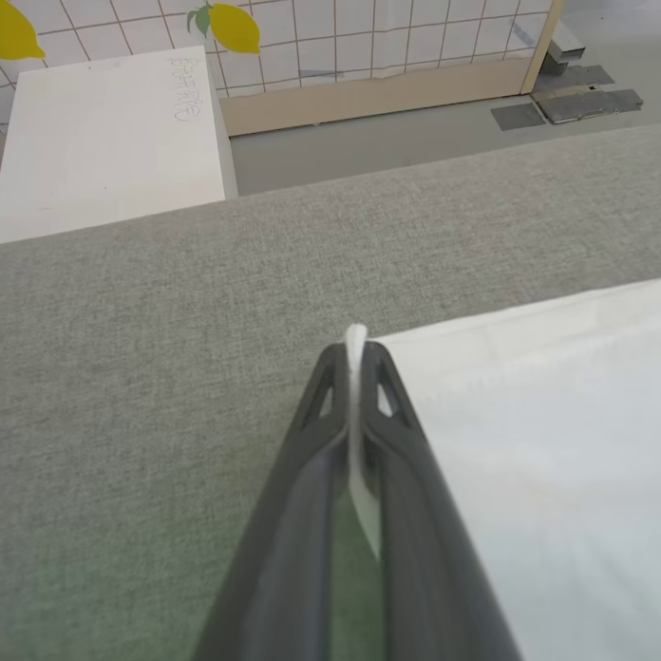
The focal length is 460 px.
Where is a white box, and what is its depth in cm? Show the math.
Pixel: (117, 141)
Endpoints: (2, 159), (224, 122)
Size in pixels = sqrt((224 - 2)**2 + (159 - 122)**2) = 225 px
Real size ~ 23.0 cm
Distance from the camera = focal length * real size / size in pixels = 460 * 23.0 / 225 = 47.0 cm
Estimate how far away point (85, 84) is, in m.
0.517
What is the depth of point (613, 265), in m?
0.134
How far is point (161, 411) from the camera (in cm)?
11.2
